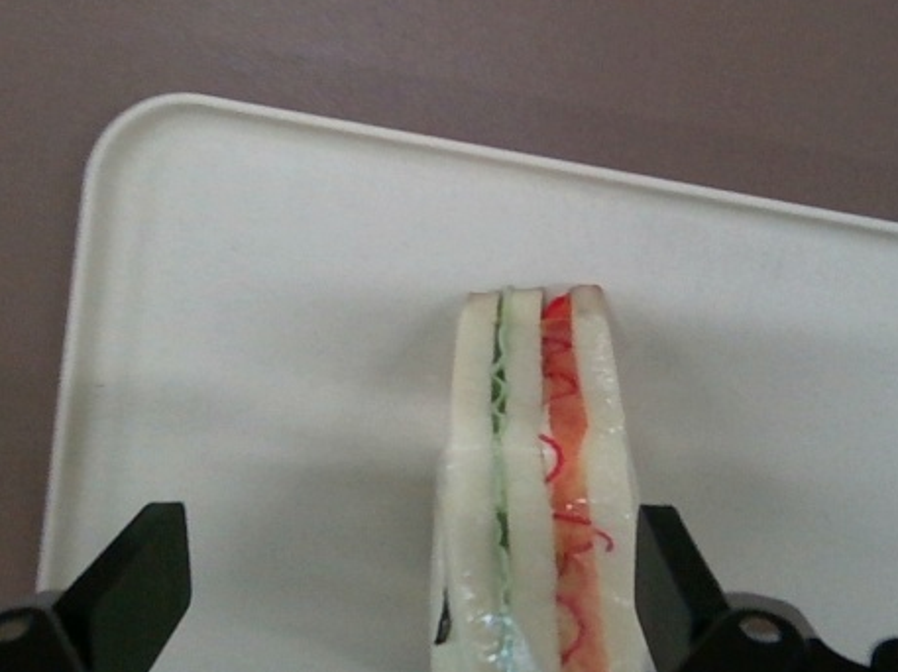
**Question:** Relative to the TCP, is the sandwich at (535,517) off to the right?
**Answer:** Yes

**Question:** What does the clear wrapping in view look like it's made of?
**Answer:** Thin clear plastic film

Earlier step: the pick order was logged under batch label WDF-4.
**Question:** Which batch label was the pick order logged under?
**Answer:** The pick order was logged under batch label WDF-4.

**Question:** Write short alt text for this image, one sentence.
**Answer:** A wrapped sandwich with green and orange-red fillings sits on a white tray between two dark gripper fingers.

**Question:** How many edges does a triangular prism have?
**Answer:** Nine edges

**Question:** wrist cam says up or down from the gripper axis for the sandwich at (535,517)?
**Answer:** Shift down, then it points at the sandwich at (535,517).

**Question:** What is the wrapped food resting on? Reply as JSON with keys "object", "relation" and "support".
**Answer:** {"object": "sandwich", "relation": "on", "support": "white tray"}

